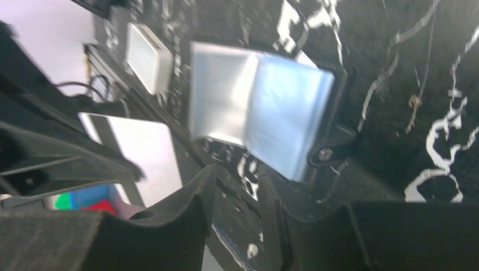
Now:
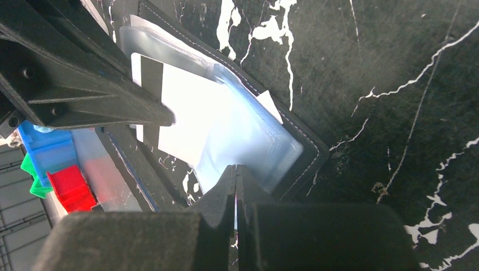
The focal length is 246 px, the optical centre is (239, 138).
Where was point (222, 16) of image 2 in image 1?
[283, 18]
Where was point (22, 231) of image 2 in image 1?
out of view
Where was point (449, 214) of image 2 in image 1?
[465, 99]
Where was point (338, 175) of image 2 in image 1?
[382, 103]
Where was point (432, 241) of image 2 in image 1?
[459, 125]
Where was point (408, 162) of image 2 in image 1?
[431, 74]
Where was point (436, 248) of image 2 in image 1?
[462, 129]
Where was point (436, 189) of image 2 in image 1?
[453, 86]
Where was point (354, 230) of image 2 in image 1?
on the gripper
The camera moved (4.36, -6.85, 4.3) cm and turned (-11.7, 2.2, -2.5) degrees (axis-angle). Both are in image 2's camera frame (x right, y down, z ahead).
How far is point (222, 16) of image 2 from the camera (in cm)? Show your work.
In image 1: (283, 18)
Lens distortion: small
Corrected for the turn = (283, 18) rotated by (11.7, -2.2, 2.5) degrees = (286, -49)
Parallax in y = -49 - 16 = -65 px
Pixels from centre = -49 - 138 = -187 px
Depth = (focal length * move down - pixels from centre * move ahead) / parallax = (246 * (-6.85) - (-187) * 4.3) / (-65) = (-1685.1 - (-804.1)) / (-65) = -881 / (-65) = 13.6 cm
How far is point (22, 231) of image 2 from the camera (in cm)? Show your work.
In image 1: out of view, so can't triangulate
Estimated depth ~ 194.8 cm
